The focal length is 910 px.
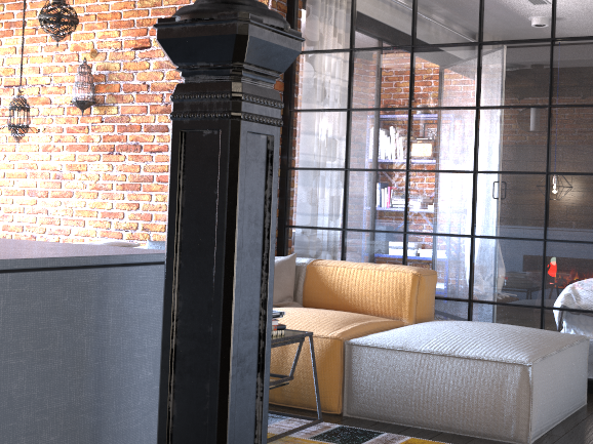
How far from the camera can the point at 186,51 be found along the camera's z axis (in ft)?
5.20

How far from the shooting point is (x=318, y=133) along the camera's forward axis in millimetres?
5776

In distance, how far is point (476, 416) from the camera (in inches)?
151

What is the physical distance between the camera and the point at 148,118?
20.5ft

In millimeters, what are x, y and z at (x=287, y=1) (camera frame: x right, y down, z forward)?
(-57, -1435, 5886)

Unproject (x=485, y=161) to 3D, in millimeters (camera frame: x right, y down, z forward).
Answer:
(1093, -349, 5195)

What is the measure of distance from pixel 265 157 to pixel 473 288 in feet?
12.4

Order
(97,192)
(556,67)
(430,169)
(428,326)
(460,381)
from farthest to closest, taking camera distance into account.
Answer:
(97,192) > (430,169) > (556,67) > (428,326) > (460,381)

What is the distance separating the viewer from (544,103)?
501 centimetres

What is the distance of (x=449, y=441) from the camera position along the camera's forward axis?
12.4 ft

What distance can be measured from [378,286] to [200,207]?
3.40m

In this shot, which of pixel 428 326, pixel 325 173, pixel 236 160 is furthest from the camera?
pixel 325 173

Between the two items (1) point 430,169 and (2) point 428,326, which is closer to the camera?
(2) point 428,326

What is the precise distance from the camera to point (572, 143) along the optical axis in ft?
16.2

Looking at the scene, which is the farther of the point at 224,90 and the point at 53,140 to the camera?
the point at 53,140

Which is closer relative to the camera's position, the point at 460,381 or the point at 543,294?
the point at 460,381

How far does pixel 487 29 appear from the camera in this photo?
17.0ft

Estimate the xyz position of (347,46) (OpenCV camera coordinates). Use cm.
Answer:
(32, -110, 567)

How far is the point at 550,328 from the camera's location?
4995mm

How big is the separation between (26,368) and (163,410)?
0.25 m

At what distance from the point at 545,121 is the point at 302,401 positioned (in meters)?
2.09

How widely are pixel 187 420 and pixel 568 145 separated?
150 inches

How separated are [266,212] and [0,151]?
577 cm
